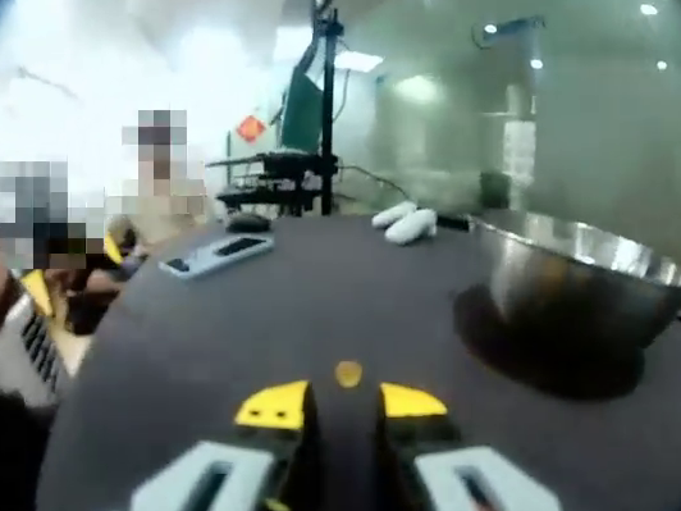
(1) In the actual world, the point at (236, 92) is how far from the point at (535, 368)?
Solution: 317.5 cm
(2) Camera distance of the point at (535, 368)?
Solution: 14.1 cm
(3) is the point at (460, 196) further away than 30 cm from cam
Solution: yes
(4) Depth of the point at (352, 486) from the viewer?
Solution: 8.2 cm
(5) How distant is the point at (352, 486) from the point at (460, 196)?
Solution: 76.4 cm
